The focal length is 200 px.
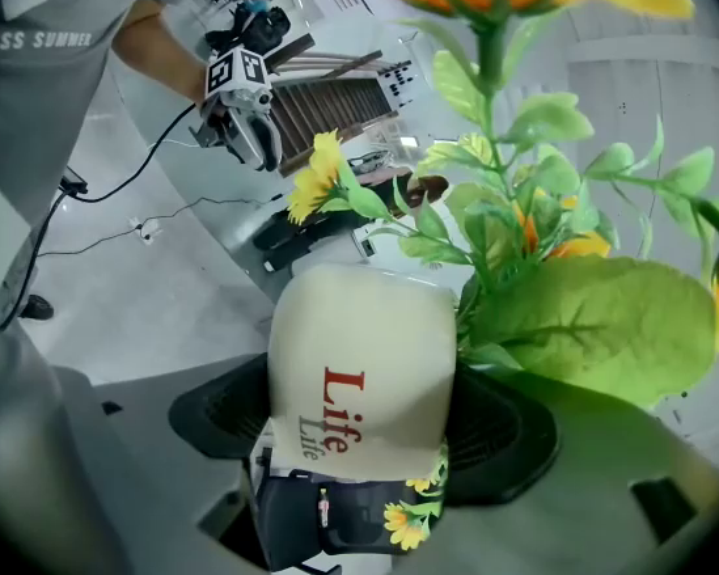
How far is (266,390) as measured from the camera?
74 mm

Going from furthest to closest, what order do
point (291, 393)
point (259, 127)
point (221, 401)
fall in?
point (259, 127) → point (291, 393) → point (221, 401)

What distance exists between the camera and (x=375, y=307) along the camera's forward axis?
68mm

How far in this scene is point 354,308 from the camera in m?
0.068

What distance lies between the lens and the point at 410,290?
71 mm

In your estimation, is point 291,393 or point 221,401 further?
point 291,393

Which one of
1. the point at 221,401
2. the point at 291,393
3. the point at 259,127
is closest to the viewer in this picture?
the point at 221,401

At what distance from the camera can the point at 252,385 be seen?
6.4 centimetres

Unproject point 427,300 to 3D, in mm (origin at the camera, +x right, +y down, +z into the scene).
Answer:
(25, 5, 70)

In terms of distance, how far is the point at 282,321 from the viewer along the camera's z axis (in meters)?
0.072

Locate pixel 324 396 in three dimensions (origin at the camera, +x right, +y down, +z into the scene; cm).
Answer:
(-1.2, 3.9, 6.6)

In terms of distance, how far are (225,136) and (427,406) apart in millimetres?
355

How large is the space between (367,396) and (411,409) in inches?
0.65

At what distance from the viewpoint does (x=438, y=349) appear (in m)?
0.066

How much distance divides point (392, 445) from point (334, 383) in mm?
34

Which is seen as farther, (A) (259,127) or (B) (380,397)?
(A) (259,127)

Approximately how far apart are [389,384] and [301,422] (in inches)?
1.56

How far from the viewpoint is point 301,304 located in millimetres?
69

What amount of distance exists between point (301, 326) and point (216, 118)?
1.105 ft

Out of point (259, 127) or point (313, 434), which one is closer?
point (313, 434)

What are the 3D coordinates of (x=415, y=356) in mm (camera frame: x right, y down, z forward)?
(19, 24, 64)

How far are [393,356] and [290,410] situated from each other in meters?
0.047

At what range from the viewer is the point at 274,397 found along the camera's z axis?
0.244ft
